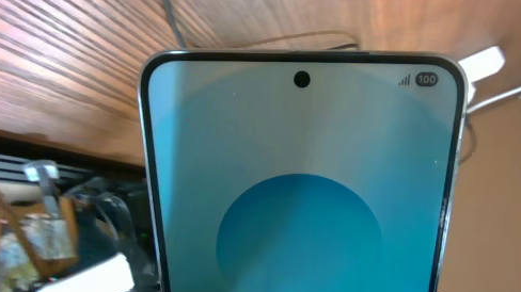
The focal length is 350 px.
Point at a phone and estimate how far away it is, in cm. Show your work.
Location: (302, 141)
Edges: (153, 216), (447, 216)
Span in pixels = 447 - 153 = 294 px
True span ~ 6.9 cm
Distance = focal length * true span / span in pixels = 350 * 6.9 / 294 = 8.2 cm
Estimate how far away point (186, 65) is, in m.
0.07
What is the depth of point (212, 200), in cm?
8.0
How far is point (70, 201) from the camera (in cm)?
42.4
